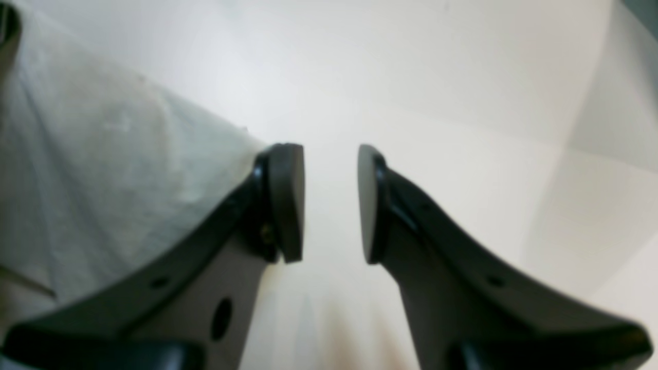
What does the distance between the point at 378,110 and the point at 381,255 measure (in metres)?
0.172

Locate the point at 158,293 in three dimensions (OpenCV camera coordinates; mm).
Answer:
(-32, 20, 53)

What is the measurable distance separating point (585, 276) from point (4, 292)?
440 mm

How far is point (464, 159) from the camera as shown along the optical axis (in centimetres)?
24.7

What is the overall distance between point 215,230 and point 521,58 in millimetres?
329

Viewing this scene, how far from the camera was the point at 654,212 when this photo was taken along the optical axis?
0.883 feet

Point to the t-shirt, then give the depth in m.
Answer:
(104,169), 0.179 m

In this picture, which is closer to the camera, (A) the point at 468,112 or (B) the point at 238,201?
(B) the point at 238,201

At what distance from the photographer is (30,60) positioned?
0.198 metres

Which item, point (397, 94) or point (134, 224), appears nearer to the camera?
point (134, 224)

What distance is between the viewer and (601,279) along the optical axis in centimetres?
24.7

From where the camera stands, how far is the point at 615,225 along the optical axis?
0.850 ft

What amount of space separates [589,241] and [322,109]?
26.8 centimetres

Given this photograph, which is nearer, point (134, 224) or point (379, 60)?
point (134, 224)

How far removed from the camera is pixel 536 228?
0.246 meters

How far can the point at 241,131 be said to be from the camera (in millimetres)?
212

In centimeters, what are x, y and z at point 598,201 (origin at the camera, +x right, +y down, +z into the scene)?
(25.1, 1.5, 26.1)

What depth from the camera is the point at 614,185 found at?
0.267 metres
